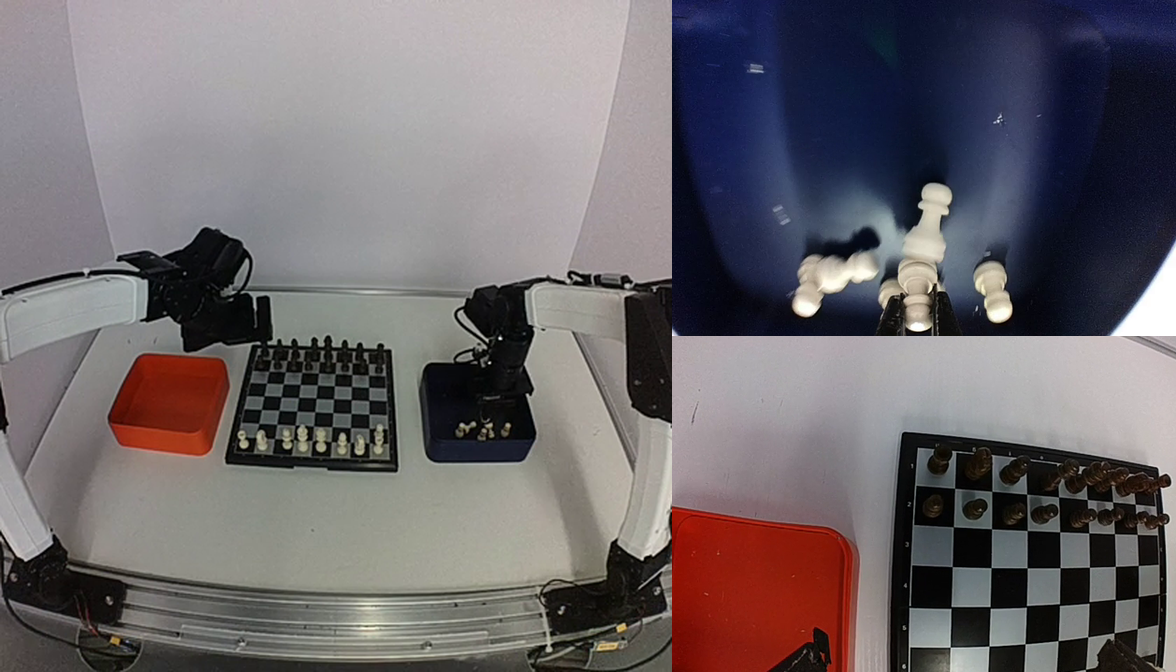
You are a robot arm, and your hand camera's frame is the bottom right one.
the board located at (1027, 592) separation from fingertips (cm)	17.1
